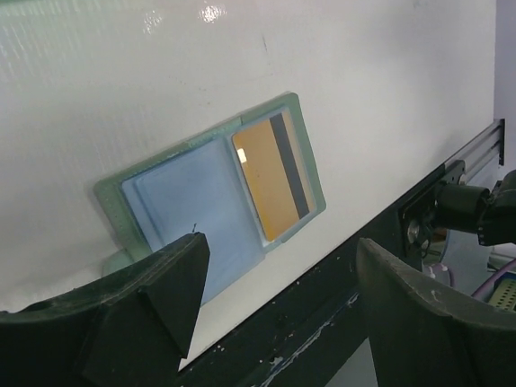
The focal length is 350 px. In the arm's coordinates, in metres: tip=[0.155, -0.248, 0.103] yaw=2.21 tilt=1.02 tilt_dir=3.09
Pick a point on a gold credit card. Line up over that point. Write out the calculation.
Gold credit card: pixel (266, 146)
Spot straight below the gripper: (170, 212)
Offset right in the picture ≈ 0.075 m
Offset up in the picture ≈ 0.038 m
Picture right, in the arm's axes = (cos(yaw), sin(yaw)) = (cos(2.21), sin(2.21)) = (-0.597, 0.803)
Picture up, in the arm's axes = (-sin(yaw), cos(yaw)) = (-0.803, -0.597)
Move = offset right × picture right + offset up × picture up = 0.075 × (-0.597, 0.803) + 0.038 × (-0.803, -0.597) = (-0.075, 0.038) m
Target = tip + move = (0.155, -0.248) + (-0.075, 0.038) = (0.080, -0.210) m
Distance to move = √((-0.075)² + 0.038²) = 0.084 m
Already lined up (within 0.02 m)? 0.084 ≥ 0.02, so no
